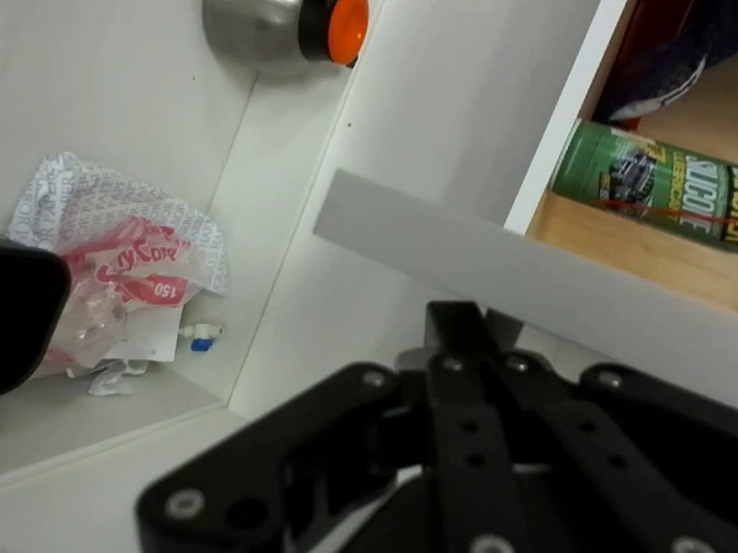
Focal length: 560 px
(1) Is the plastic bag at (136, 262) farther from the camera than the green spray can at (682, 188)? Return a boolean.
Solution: True
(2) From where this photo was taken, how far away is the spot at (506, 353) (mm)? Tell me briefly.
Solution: Maybe 133 millimetres.
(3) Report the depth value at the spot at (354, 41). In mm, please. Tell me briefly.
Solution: That's 745 millimetres.
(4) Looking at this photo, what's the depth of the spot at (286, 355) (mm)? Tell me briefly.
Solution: That's 854 millimetres.
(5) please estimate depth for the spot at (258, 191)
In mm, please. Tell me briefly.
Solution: 874 millimetres.
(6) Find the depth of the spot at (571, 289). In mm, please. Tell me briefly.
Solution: Around 135 millimetres.
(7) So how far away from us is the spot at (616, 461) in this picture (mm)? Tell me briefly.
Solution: That's 90 millimetres.
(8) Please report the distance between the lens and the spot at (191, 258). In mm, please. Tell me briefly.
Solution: The spot at (191, 258) sits about 693 millimetres away.
